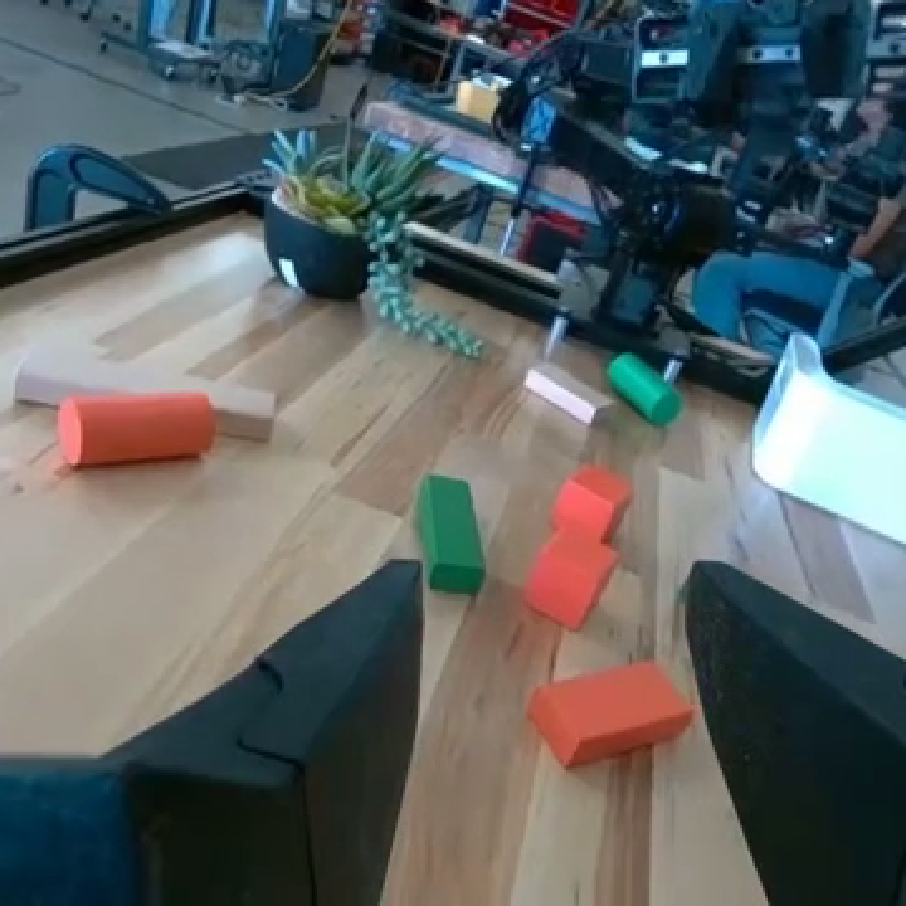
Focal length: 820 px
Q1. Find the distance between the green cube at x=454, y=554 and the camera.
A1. 14.5 in

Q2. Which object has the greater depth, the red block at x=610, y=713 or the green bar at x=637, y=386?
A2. the green bar

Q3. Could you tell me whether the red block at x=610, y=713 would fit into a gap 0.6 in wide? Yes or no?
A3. no

